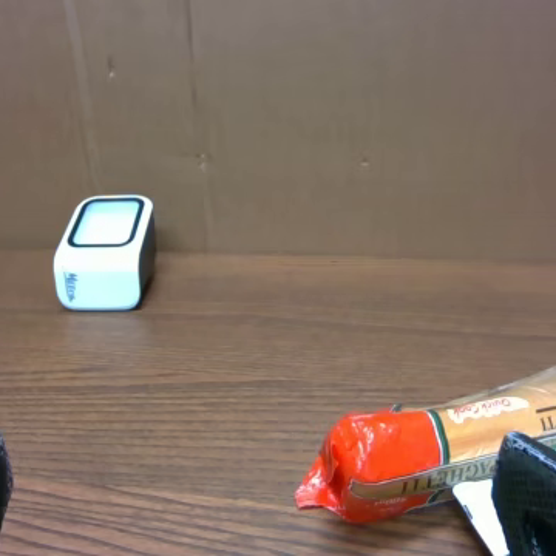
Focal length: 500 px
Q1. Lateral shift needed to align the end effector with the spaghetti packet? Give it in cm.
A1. right by 8.1

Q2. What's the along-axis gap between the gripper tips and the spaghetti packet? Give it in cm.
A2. 12.9

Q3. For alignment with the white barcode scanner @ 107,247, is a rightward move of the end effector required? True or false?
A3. false

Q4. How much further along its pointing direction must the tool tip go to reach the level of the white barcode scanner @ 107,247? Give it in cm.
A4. 40.7

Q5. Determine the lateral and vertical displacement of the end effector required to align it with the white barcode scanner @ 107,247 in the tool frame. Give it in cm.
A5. left by 14.8, down by 11.6

